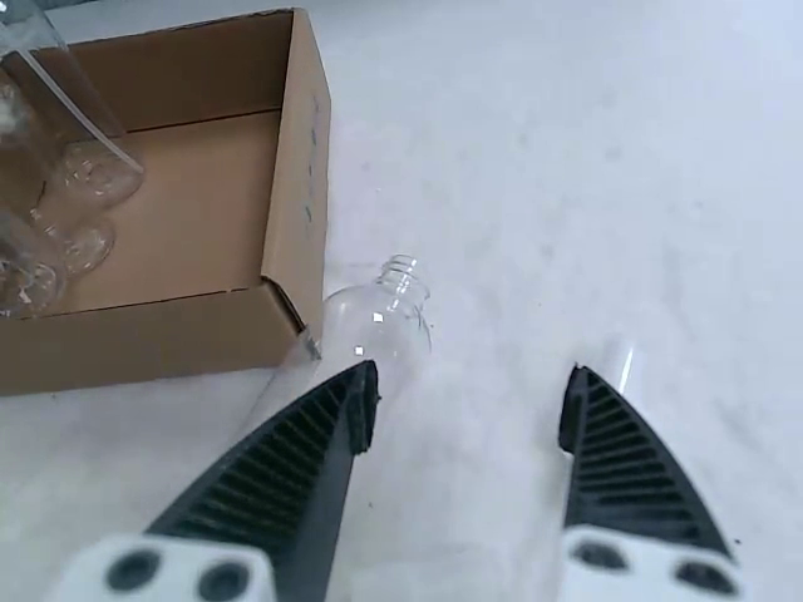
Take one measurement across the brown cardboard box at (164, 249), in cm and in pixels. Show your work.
Actual span ≈ 14.9 cm
Edges: (164, 30), (164, 376)
Apparent span = 376 − 30 = 346 px
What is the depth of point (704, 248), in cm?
22.0
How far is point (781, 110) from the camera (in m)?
0.250
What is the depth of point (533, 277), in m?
0.224
